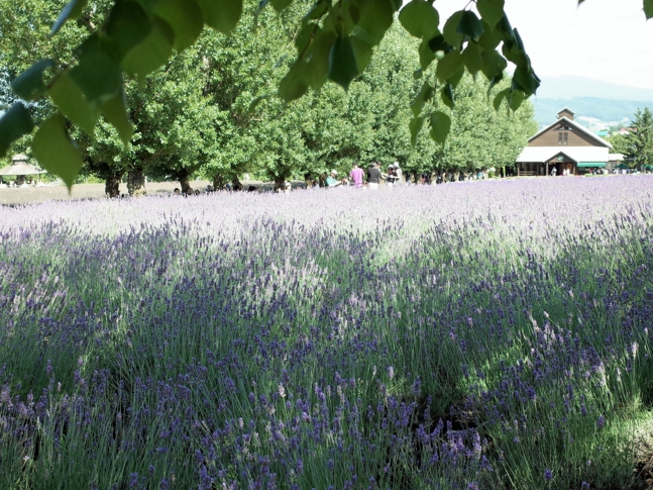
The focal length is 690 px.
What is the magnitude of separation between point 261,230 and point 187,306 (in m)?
3.79

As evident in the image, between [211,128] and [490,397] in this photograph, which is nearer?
[490,397]

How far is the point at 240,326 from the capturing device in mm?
3939

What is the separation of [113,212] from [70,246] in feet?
15.1

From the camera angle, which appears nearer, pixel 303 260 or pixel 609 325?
pixel 609 325

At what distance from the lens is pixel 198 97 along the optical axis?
20.6 meters

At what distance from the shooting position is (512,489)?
108 inches

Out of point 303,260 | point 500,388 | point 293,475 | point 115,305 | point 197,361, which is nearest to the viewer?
point 293,475

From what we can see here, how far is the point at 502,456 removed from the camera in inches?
101

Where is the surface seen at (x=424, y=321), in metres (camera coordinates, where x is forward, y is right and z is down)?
(4.06, 0.57, 0.45)

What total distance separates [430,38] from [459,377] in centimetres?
207

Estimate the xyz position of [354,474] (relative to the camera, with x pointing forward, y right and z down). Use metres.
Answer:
(2.35, 0.10, 0.78)

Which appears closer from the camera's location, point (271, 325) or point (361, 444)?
point (361, 444)

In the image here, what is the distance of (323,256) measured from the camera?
20.3 ft

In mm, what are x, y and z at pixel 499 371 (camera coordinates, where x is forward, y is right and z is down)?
(3528, 877, 643)

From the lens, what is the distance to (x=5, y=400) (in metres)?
2.70

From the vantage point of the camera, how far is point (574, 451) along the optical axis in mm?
2742

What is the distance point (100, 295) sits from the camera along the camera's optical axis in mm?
5053

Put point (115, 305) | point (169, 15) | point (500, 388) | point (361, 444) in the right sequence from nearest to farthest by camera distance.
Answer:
point (169, 15) < point (361, 444) < point (500, 388) < point (115, 305)

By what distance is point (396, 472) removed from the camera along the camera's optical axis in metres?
2.59

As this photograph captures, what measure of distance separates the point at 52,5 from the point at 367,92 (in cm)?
1704

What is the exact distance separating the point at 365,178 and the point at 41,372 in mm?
34589

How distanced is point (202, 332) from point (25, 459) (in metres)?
1.56
